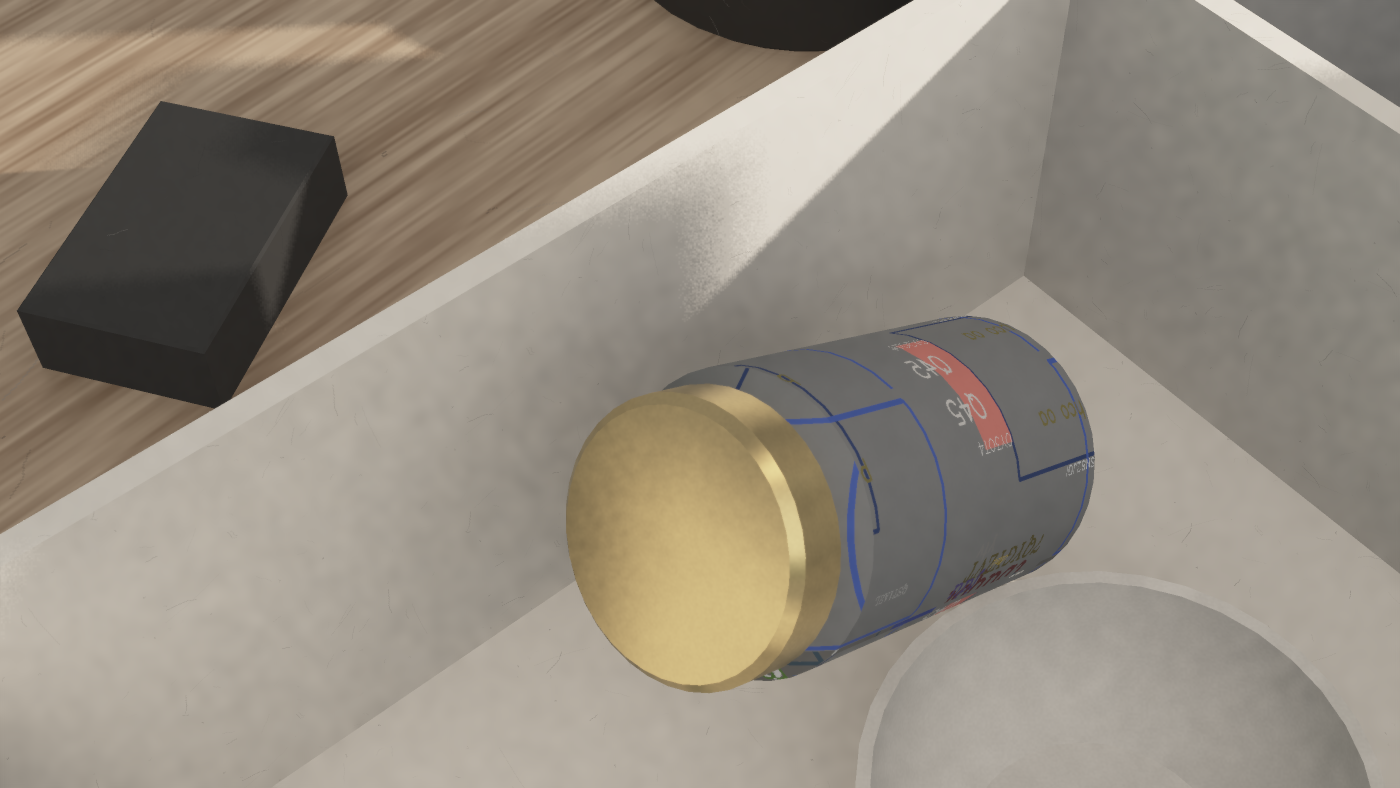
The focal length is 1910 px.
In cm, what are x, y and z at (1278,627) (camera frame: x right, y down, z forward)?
(13.6, 5.5, 45.1)

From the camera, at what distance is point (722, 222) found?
16.08 inches

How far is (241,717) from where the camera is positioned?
405 mm

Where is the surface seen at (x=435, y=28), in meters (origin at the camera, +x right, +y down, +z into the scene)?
(-0.082, -0.113, 0.594)

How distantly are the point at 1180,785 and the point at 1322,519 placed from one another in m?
0.087

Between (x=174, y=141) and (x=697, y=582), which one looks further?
(x=174, y=141)

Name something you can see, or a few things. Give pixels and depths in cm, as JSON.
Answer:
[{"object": "jar", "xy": [824, 498], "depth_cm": 33.9}]

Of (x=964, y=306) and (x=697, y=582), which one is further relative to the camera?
(x=964, y=306)

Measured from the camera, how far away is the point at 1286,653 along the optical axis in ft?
1.330

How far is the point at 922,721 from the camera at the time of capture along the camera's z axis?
41.5cm

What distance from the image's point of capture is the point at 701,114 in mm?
568

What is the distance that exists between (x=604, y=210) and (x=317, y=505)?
81 millimetres

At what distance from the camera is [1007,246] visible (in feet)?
1.654

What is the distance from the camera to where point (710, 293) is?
1.387 ft

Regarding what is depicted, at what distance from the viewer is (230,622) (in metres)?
0.381

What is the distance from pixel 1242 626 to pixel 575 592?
0.508ft

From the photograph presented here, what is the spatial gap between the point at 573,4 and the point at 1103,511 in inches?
9.52

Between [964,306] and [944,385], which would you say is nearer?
[944,385]
